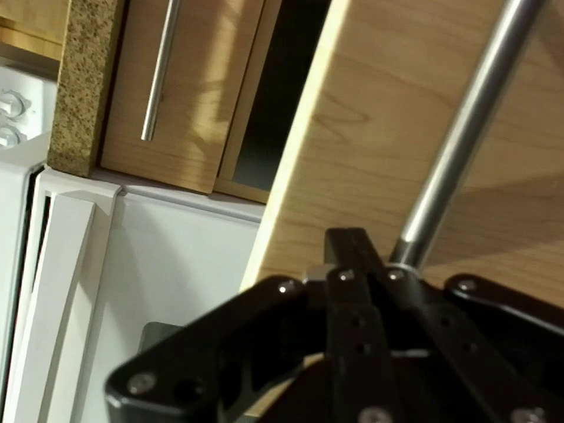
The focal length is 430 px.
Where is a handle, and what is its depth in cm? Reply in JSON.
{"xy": [456, 147], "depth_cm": 14.3}
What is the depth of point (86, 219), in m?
0.41
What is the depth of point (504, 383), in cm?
7.6
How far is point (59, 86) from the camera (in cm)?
39.8
